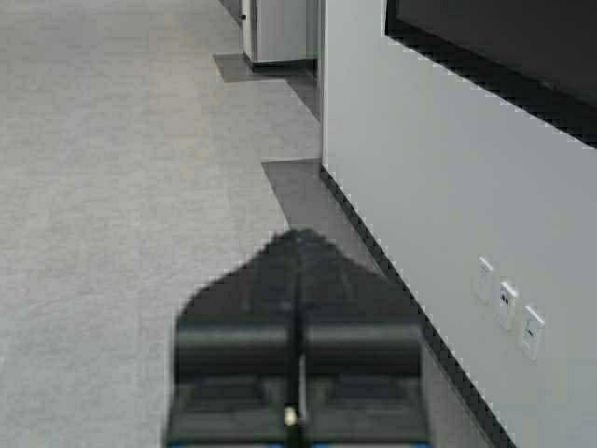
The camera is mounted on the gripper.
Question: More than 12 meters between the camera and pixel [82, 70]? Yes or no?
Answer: No.

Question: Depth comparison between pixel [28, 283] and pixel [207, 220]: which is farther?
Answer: Pixel [207, 220].

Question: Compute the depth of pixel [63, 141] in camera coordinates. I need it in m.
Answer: 3.59 meters.

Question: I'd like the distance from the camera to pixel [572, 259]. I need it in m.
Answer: 1.22 meters.

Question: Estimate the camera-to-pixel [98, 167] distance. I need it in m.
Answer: 3.22 meters.

